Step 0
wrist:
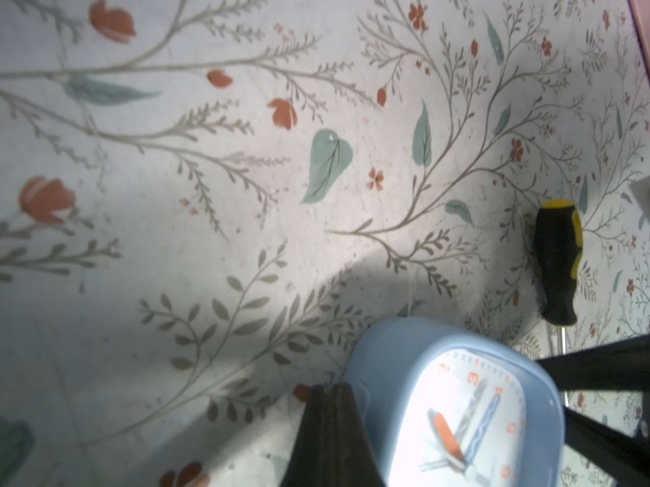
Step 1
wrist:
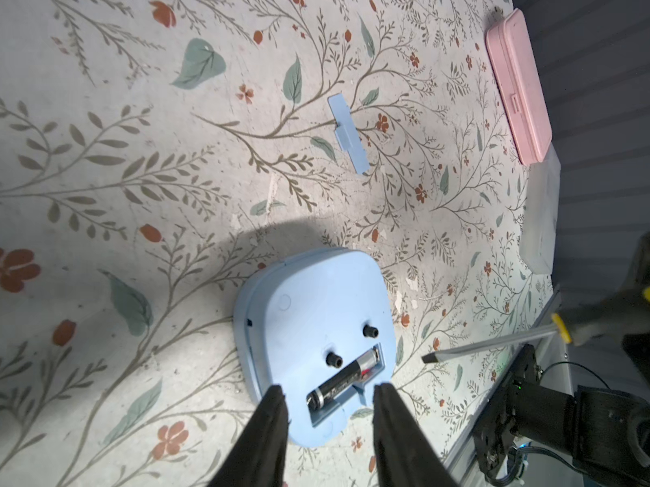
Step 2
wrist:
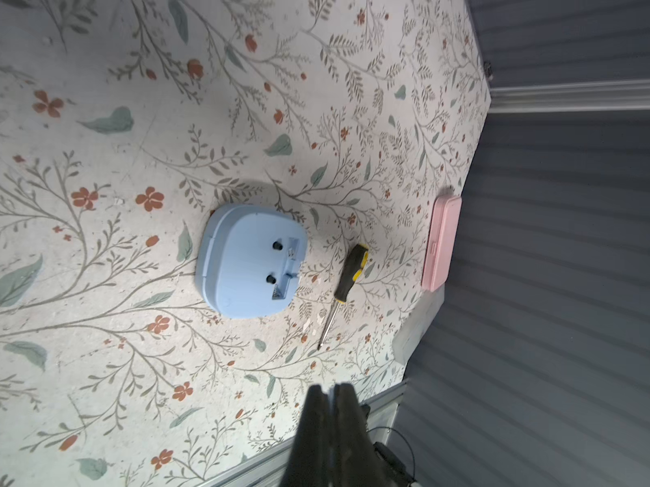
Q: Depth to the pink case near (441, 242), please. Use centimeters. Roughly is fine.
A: I'd say 57 cm.
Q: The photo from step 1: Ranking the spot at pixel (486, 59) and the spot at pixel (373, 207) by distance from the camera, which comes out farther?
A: The spot at pixel (486, 59), by depth.
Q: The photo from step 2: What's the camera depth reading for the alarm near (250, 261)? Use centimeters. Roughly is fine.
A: Depth: 22 cm.
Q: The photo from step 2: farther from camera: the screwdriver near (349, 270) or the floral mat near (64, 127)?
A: Farther: the screwdriver
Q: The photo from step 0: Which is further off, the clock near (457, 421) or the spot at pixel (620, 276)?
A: The spot at pixel (620, 276) is the farther one.
